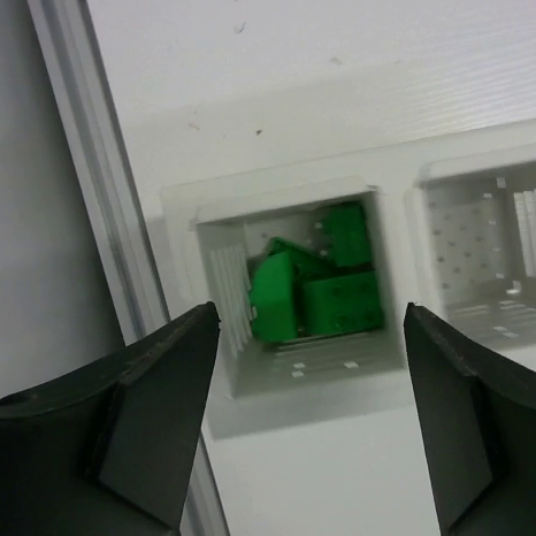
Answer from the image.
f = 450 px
Sideways distance, fingertips to the metal rail at 97,157 in centimetres? No need to be exact. Return JSON. Use signs: + is right.
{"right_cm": -17}
what's the forward distance to the metal rail at 97,157 from the fingertips along the approach axis
Answer in centimetres. No need to be exact. Return JSON.
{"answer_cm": 19}
How far to the side of the end effector does the bin at 400,203 lie in centimetres? No need to be exact. Return JSON. Positive means right.
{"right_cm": 4}
How far away along the pointing direction is the bin at 400,203 from the gripper fingertips in centimetres? No need to be exact. Return JSON.
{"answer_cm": 5}
